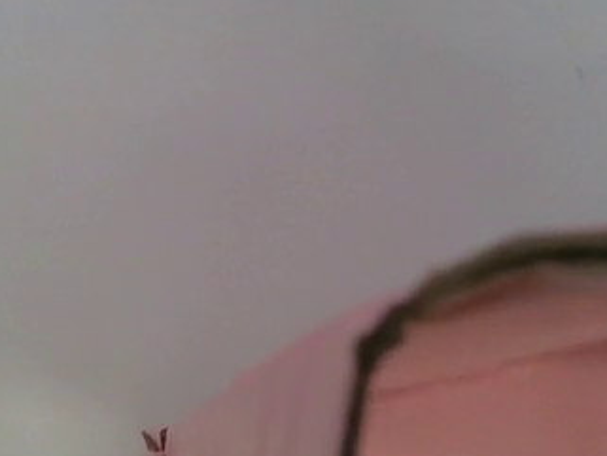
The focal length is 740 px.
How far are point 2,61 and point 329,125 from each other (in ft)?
0.381

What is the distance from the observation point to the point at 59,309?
0.721 ft

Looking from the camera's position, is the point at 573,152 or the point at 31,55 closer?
the point at 31,55

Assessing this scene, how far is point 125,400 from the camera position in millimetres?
215

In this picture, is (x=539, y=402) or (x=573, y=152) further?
(x=573, y=152)

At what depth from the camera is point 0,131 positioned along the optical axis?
237 millimetres

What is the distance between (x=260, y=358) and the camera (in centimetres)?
22.9

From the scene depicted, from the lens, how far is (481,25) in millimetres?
302

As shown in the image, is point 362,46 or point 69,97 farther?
point 362,46

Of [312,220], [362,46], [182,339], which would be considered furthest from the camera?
[362,46]

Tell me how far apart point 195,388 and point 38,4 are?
147mm

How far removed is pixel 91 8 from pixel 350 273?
13.2 centimetres

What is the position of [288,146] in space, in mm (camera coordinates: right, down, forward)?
(-6, -28, 261)

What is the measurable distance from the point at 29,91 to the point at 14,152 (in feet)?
0.077

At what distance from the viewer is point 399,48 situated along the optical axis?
0.947 feet

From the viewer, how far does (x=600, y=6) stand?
32.2 centimetres

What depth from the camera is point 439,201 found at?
267mm

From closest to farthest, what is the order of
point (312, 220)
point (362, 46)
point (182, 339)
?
point (182, 339) → point (312, 220) → point (362, 46)

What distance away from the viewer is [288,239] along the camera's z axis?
247mm

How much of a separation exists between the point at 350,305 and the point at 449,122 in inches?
3.29

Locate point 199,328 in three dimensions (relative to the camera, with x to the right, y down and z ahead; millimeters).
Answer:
(-33, 31, 229)

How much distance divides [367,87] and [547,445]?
5.38 inches

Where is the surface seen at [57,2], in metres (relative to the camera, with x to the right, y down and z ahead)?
(-0.088, -0.081, 0.260)
